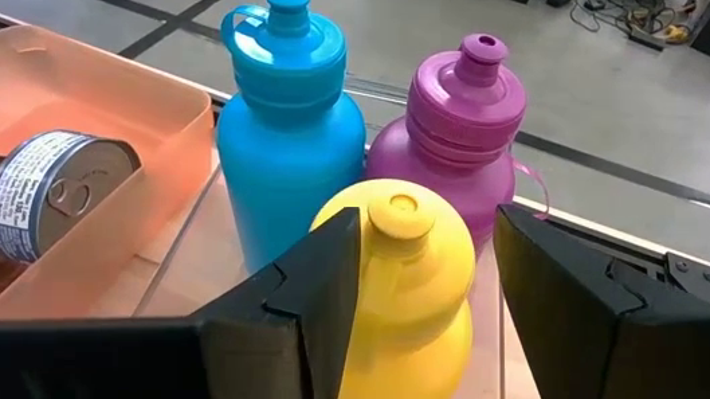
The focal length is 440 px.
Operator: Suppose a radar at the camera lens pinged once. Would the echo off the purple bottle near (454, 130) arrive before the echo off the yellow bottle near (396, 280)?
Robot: no
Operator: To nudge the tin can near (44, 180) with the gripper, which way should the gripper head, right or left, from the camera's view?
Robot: left
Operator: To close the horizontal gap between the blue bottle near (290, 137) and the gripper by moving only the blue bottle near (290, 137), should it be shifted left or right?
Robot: right
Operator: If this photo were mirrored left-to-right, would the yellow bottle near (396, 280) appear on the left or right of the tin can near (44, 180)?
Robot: left
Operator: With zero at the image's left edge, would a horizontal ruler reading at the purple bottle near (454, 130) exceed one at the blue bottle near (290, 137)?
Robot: yes
